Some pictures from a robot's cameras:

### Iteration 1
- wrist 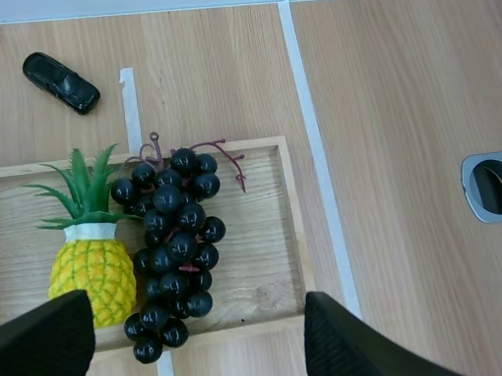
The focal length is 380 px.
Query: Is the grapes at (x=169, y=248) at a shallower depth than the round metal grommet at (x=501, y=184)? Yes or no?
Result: Yes

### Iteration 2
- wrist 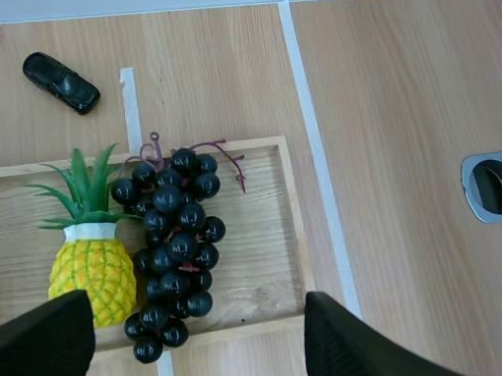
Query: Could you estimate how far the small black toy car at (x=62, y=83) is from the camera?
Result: 32.7 centimetres
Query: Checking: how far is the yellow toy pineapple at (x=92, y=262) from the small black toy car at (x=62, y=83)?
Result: 16.8 centimetres
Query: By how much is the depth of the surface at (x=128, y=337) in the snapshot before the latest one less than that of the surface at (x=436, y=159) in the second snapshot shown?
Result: 10.1 centimetres

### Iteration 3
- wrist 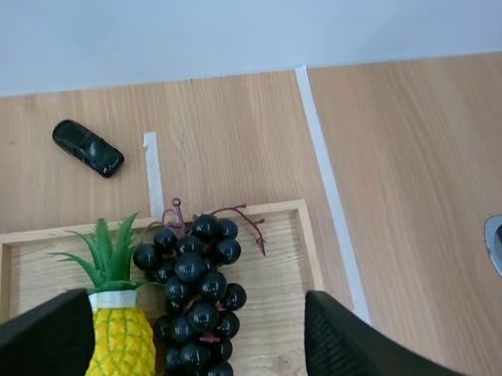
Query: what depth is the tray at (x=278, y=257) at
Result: 33.4 centimetres
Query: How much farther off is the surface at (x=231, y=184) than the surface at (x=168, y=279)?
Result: 8.0 centimetres
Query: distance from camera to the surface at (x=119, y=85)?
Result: 38.9 centimetres

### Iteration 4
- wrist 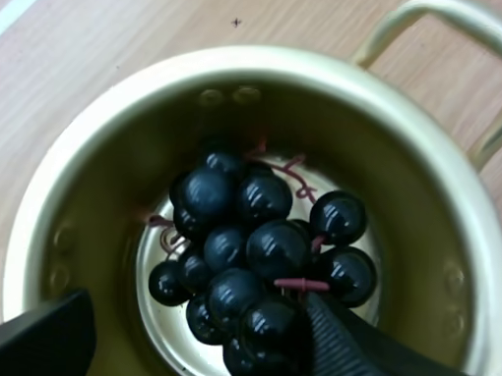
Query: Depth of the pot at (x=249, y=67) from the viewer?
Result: 13.3 centimetres
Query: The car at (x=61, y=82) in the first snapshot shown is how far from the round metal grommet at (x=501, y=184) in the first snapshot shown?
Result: 42.4 centimetres
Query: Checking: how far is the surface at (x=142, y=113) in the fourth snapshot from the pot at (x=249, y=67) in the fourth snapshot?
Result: 4.1 centimetres
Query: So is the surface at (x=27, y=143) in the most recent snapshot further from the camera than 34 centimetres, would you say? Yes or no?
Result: No
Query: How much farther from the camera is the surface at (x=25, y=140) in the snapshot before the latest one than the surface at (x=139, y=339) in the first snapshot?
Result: 9.2 centimetres
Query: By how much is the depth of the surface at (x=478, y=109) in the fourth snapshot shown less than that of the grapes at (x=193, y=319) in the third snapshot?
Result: 6.3 centimetres
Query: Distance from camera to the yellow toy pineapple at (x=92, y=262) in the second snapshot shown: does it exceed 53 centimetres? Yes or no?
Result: No
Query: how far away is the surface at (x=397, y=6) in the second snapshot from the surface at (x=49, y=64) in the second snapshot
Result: 35.4 centimetres
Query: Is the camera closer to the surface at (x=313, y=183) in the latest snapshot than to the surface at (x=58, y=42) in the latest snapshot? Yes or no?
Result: Yes
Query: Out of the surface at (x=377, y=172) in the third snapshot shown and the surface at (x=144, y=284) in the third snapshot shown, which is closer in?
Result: The surface at (x=144, y=284) in the third snapshot shown
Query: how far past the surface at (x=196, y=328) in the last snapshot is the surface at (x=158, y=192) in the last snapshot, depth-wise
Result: 5.7 centimetres
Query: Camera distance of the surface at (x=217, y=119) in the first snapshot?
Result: 35.9 centimetres
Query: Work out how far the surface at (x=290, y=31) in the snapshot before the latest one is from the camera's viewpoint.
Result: 36.3 centimetres
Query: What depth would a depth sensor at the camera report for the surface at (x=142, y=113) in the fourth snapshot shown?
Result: 13.8 centimetres
